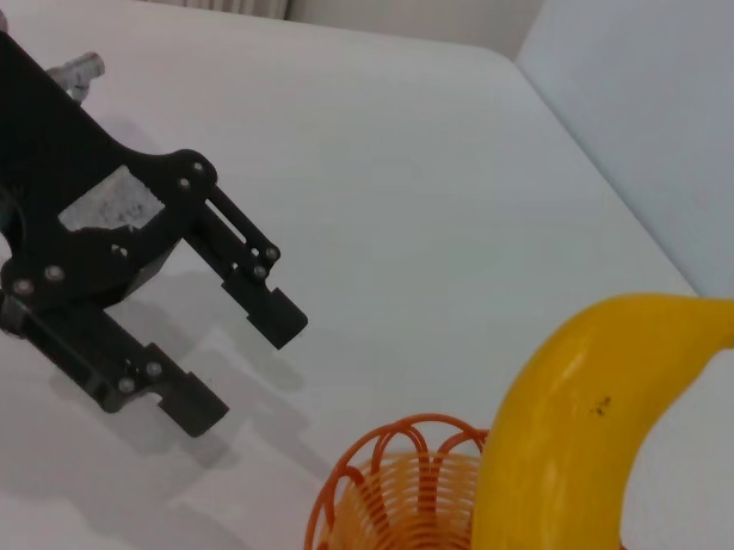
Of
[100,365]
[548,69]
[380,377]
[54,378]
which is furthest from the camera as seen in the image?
[548,69]

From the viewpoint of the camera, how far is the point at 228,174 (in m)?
0.408

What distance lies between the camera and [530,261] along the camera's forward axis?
0.430 meters

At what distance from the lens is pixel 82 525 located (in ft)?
0.827

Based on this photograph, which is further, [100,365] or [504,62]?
[504,62]

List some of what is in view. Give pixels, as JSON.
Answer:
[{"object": "banana", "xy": [563, 432]}]

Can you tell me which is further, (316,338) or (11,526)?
(316,338)

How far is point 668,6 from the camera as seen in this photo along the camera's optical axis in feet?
1.582

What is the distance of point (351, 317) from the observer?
1.170 feet

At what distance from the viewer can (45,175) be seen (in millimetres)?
191

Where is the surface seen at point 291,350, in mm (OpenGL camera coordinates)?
(-34, -34, -331)

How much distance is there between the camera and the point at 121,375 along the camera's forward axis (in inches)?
7.49

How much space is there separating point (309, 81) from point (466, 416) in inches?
10.90

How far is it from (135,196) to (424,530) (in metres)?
0.158

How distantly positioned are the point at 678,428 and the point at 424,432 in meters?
0.140

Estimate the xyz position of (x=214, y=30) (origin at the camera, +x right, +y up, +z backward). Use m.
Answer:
(-0.108, 0.173, -0.517)

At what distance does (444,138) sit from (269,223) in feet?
0.557

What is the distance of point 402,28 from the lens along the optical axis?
3.312ft
